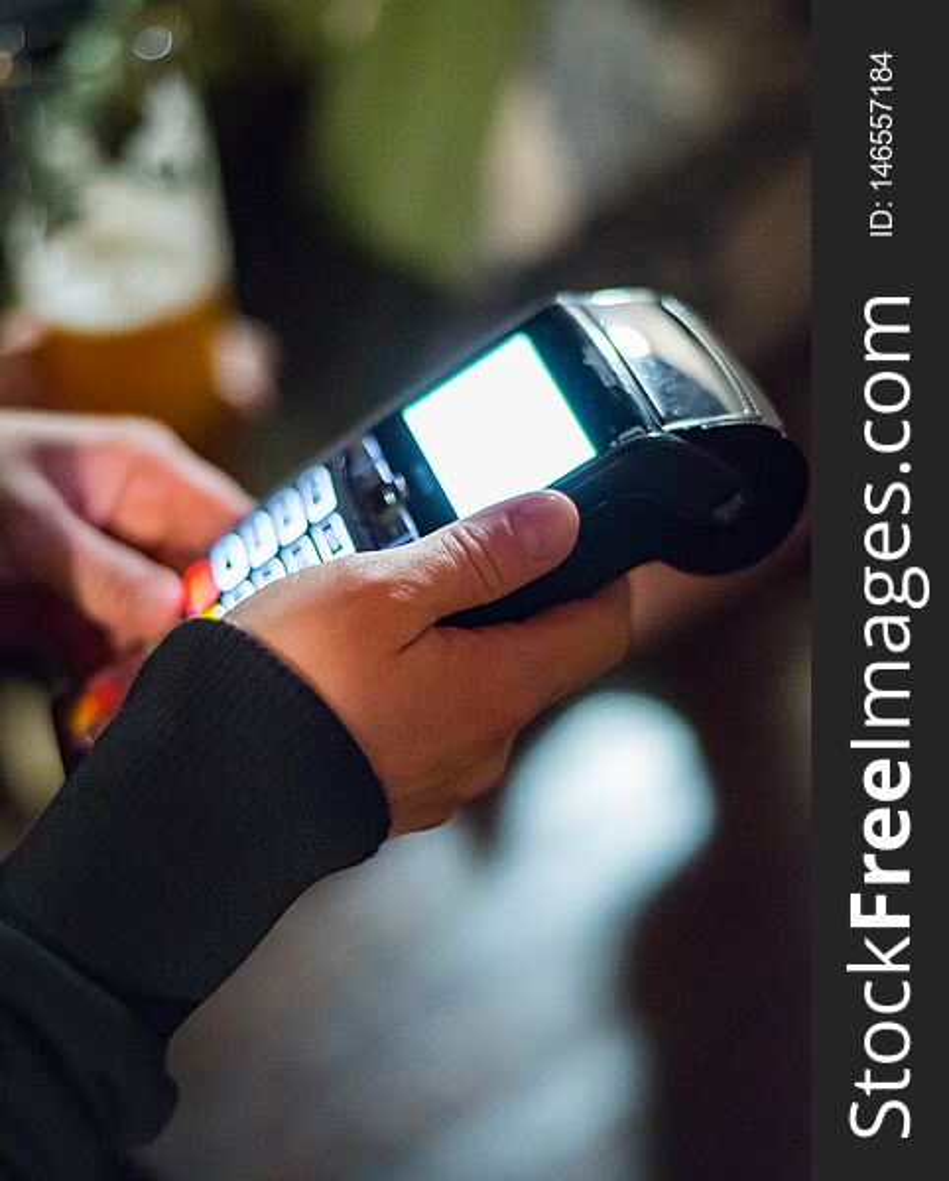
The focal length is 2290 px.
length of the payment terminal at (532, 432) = 17 cm
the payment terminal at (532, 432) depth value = 52 cm
